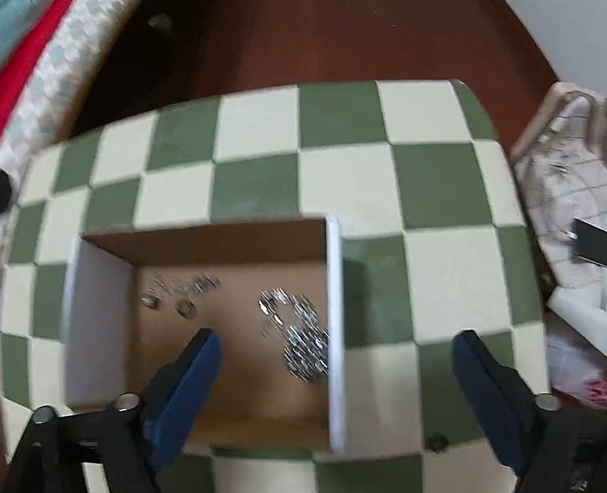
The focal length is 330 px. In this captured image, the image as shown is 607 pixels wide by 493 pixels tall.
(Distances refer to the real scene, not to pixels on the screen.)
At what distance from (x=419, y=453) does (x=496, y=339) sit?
99 millimetres

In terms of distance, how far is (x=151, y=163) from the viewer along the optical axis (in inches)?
11.50

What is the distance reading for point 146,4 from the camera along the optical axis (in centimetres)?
121.8

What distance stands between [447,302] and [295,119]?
7.85 inches

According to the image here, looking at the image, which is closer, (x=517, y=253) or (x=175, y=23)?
(x=517, y=253)

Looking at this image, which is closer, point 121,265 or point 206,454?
point 206,454

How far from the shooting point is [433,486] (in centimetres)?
17.8

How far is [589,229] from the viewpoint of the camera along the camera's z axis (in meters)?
0.43

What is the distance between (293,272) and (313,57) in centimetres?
89.7

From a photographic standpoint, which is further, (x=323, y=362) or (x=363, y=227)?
(x=363, y=227)

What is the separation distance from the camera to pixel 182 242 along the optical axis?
0.682 feet

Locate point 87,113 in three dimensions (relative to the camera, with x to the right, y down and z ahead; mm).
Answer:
(-835, -494, 989)

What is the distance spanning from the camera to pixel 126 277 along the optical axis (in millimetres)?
250

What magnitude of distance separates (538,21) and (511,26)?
0.18m

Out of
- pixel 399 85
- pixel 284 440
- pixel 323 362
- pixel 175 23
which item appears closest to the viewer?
pixel 284 440

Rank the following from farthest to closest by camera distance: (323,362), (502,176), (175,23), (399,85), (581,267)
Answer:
(175,23) > (581,267) > (399,85) > (502,176) > (323,362)

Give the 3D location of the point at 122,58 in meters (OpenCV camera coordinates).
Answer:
(-0.776, -0.770, 1.069)

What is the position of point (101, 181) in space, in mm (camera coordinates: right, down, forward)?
(-214, -67, 298)

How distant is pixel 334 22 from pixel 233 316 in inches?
43.64

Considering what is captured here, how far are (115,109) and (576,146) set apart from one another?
134.4 centimetres

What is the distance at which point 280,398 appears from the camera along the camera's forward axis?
0.21m

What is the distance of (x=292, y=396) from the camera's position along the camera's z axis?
21.4 centimetres

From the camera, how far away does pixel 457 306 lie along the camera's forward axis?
21.6 cm
